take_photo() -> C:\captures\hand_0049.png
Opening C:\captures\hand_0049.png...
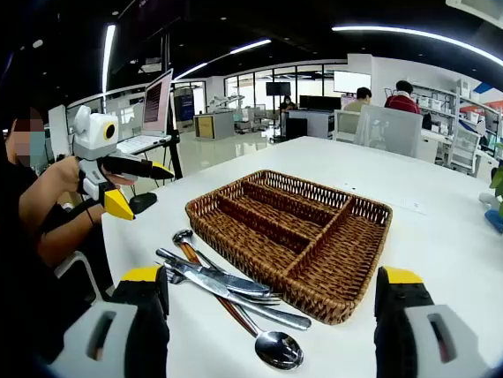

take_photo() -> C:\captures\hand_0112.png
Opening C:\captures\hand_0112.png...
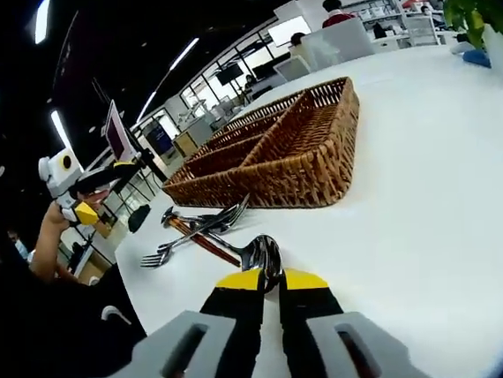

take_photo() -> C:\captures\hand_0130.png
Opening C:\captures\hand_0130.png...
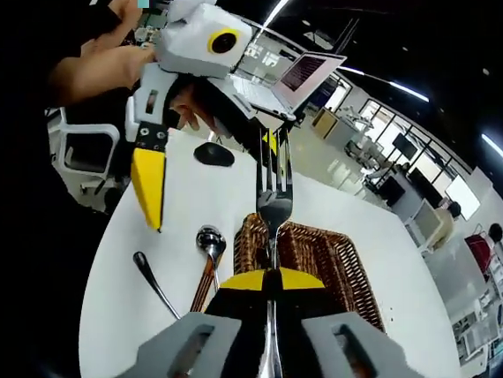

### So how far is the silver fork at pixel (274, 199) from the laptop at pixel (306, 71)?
~56.7 centimeters

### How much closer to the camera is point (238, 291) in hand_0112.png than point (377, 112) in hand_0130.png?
417.2 centimeters

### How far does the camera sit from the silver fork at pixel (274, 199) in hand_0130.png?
~13.0 centimeters

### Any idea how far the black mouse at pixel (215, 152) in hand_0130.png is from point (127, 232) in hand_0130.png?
~27.1 centimeters

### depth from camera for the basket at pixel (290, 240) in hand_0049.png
~29.3 centimeters

